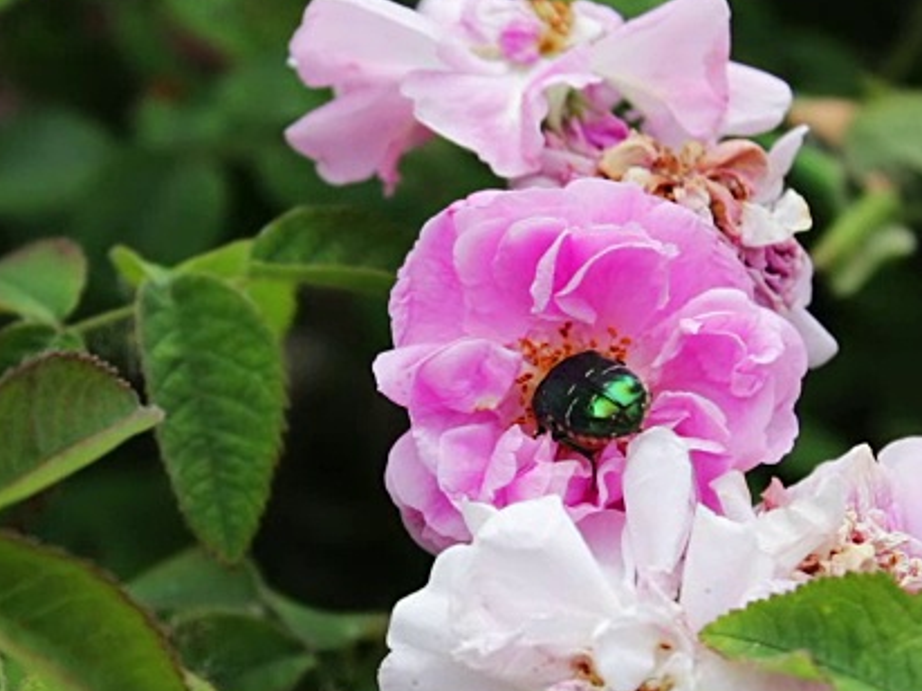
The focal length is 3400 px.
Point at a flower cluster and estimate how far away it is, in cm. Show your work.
Pixel: (566, 108)
Edge pixels: (297, 32), (804, 203)
Size in pixels = sqrt((804 - 297)**2 + (203 - 32)**2) = 535 px
True size ~ 8.0 cm
Depth = focal length * true size / size in pixels = 3400 * 8.0 / 535 = 50.8 cm
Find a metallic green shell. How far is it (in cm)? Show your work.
Pixel: (591, 400)
Edge pixels: (532, 404), (649, 398)
Size in pixels = sqrt((649 - 532)**2 + (404 - 398)**2) = 117 px
True size ~ 1.6 cm
Depth = focal length * true size / size in pixels = 3400 * 1.6 / 117 = 46.5 cm
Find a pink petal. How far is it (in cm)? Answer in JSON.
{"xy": [671, 66], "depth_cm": 50.8}
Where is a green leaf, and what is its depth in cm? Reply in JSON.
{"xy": [57, 624], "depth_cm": 41.8}
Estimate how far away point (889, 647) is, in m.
0.428
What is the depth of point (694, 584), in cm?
43.9
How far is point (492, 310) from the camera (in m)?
0.474
